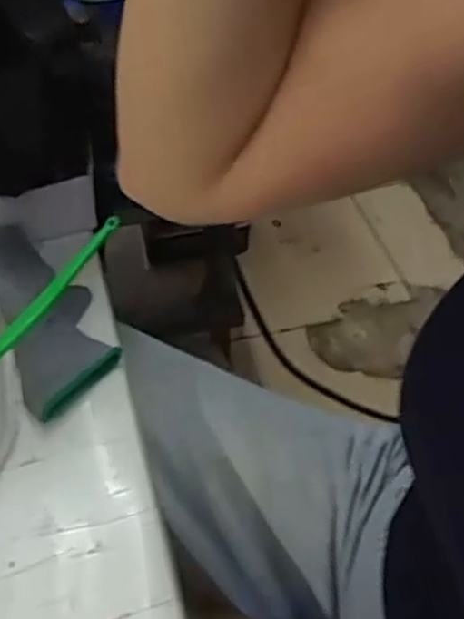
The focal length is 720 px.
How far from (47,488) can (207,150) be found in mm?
250

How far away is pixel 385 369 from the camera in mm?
1518

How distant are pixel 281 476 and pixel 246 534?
0.163ft

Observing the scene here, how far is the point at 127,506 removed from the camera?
0.439m

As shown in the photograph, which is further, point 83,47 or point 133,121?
point 83,47

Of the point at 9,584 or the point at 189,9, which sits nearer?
the point at 189,9

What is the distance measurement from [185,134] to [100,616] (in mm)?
265

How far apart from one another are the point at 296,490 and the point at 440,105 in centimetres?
32.3

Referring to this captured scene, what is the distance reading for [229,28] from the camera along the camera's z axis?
0.843ft

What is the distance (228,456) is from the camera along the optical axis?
525 millimetres

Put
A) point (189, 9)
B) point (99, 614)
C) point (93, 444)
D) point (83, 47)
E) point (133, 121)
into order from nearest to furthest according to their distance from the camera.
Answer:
point (189, 9), point (133, 121), point (99, 614), point (93, 444), point (83, 47)

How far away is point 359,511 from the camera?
518 millimetres

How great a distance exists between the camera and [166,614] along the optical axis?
39.8 cm

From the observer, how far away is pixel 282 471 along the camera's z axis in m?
0.527

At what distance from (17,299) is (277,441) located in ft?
0.709

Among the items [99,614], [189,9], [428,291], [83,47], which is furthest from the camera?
[428,291]

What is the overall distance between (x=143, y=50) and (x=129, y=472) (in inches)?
10.81

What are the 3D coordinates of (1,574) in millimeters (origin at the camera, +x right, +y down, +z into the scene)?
(-130, 149, 407)

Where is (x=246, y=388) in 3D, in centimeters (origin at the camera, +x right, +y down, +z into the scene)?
(1.1, 6.1, 56.3)

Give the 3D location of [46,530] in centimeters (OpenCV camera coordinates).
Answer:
(-10.9, 12.9, 42.5)

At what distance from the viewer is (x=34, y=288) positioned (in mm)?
526

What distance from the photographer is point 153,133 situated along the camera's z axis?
29.7 cm

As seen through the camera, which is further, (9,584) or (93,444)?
(93,444)
